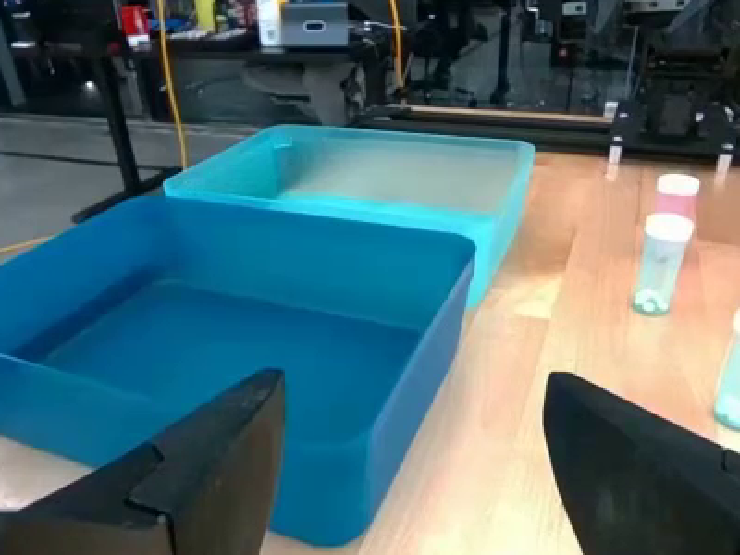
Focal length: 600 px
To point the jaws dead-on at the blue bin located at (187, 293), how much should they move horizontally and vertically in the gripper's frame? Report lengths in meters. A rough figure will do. left by 0.14 m, down by 0.09 m
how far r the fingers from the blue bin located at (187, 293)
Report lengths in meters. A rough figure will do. 0.36 m
